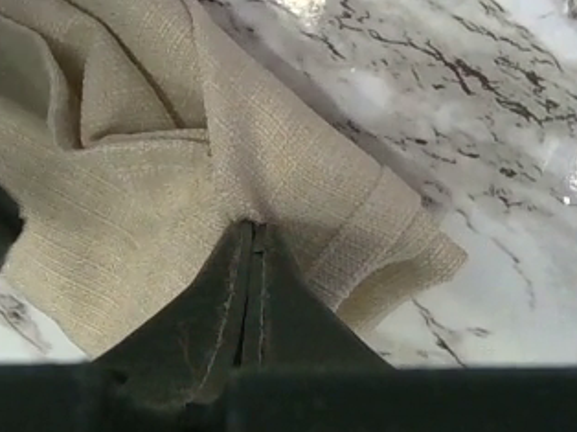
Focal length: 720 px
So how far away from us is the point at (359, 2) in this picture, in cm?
Depth: 14.6 cm.
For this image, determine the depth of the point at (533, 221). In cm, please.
Around 15.8 cm.
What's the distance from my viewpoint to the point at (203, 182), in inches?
Its depth is about 6.0 in.
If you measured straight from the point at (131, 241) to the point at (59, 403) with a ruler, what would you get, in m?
Just about 0.133 m.
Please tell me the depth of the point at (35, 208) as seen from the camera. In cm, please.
Approximately 16.5 cm.
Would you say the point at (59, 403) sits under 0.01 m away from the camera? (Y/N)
N
